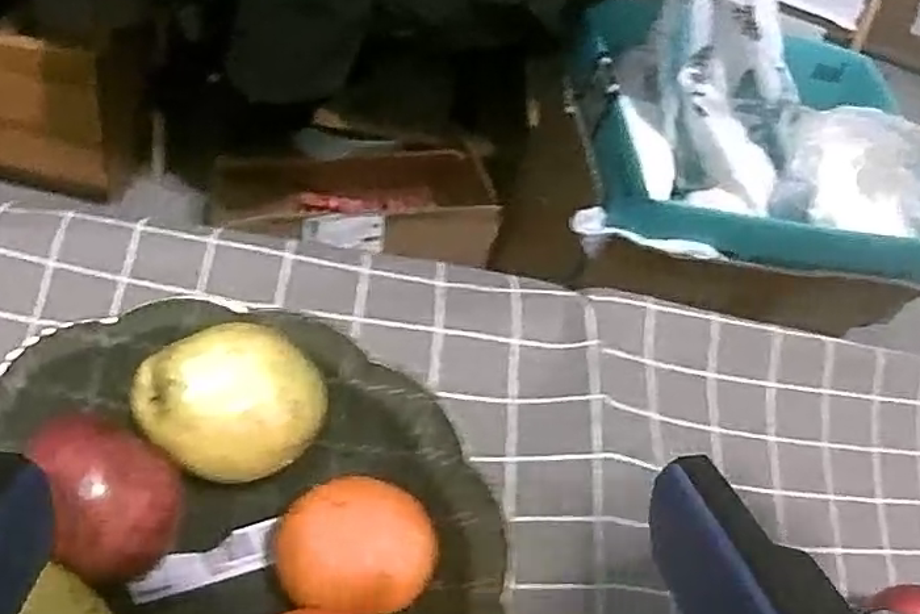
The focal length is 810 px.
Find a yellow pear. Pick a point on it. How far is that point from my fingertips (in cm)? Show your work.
Where the fingertips would meet: at (344, 446), depth ≈ 13.1 cm
Yellow pear: at (228, 402), depth ≈ 30.1 cm
Ahead = object depth − fingertip depth = 30.1 − 13.1 = 17.0 cm
Right of the fingertips ≈ -4.5 cm
Down from the fingertips ≈ 2.9 cm
Total distance = √(ahead² + right² + down²) = √(17.0² + (-4.5)² + 2.9²) = 17.8 cm
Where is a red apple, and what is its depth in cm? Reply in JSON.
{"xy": [104, 512], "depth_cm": 27.5}
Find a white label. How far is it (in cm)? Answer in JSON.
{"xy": [182, 577], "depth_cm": 32.0}
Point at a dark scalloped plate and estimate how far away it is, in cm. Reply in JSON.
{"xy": [456, 613], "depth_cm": 28.6}
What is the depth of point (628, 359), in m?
0.404
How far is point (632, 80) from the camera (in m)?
0.673
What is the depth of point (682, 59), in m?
0.578
